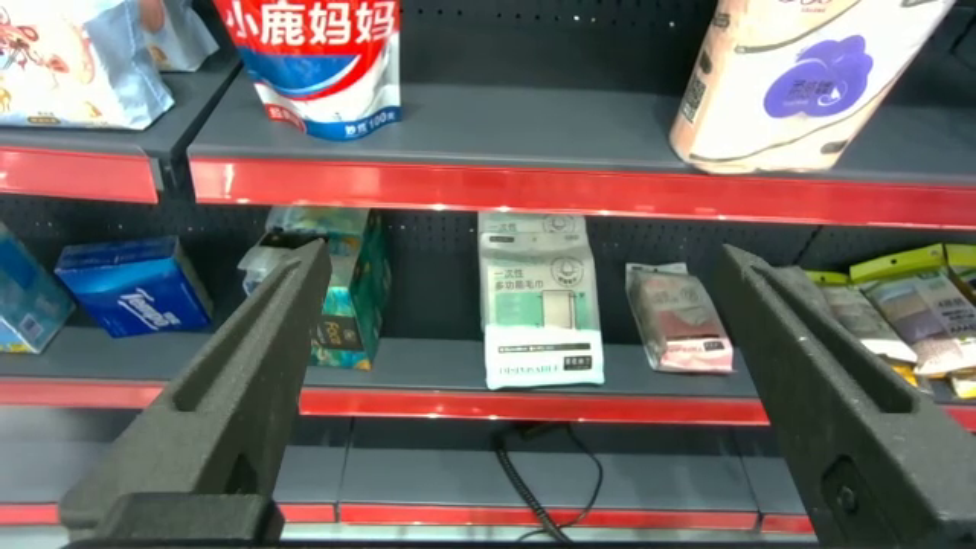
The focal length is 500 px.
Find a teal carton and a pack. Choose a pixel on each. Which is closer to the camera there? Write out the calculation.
Teal carton: pixel (35, 302), depth ≈ 70.6 cm
Pack: pixel (316, 46), depth ≈ 39.0 cm
Depths: 39.0 < 70.6
Closer to the camera: pack
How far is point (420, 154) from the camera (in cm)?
42.7
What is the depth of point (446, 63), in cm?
55.1
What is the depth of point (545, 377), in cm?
69.6
